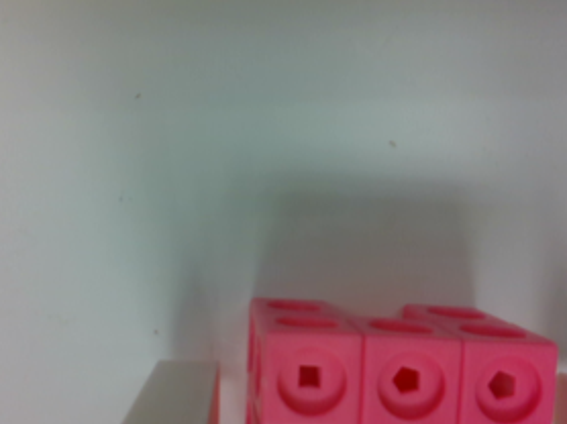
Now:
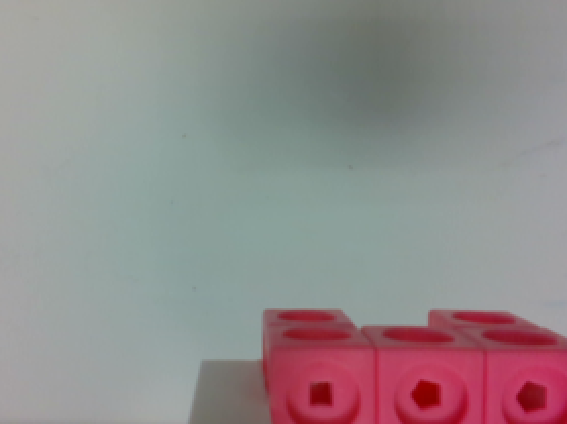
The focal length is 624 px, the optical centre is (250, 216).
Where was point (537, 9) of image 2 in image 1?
out of view
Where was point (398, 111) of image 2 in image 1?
[467, 55]
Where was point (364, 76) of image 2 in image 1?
[415, 2]
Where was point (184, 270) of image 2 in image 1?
[144, 299]
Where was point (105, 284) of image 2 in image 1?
[22, 323]
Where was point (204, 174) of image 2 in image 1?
[174, 153]
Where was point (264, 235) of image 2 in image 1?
[265, 245]
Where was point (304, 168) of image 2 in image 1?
[326, 143]
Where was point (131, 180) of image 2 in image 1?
[60, 163]
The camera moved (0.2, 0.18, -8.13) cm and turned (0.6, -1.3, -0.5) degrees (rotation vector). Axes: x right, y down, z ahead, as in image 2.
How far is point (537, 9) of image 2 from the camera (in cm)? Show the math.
Same point in image 1: out of view, so can't triangulate
Depth by eye ≈ 23.9 cm
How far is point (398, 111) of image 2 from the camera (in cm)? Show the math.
Same point in image 1: (467, 55)
Lens distortion: small
With the camera's turn undone = (467, 55) rotated by (-0.6, 1.3, 0.5) degrees = (484, 63)
Parallax in x = 484 − 398 = 86 px
Pixels from centre = 484 − 250 = 234 px
Depth = (focal length × move right − pixels from centre × move ahead) / parallax = (624 × 0.2 − 234 × (-8.13)) / 86 = (124.8 − (-1902.42)) / 86 = 2027.22 / 86 = 23.6 cm
